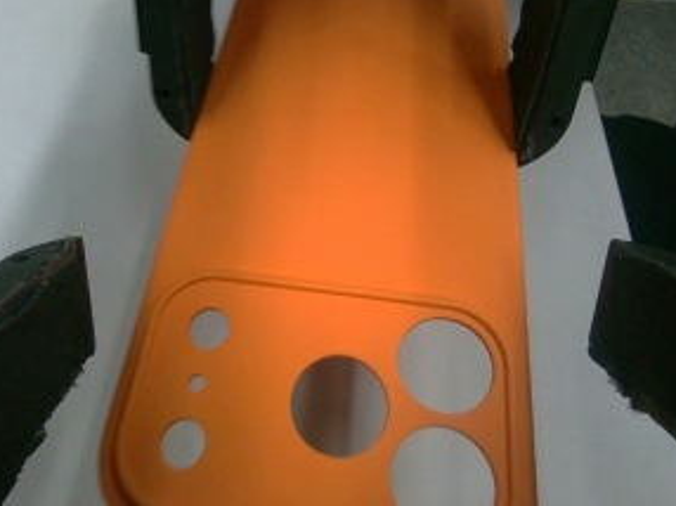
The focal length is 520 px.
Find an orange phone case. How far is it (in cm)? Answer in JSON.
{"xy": [341, 235], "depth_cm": 9.0}
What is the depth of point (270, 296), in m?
0.083
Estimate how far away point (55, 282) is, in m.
0.088
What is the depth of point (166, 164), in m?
0.204
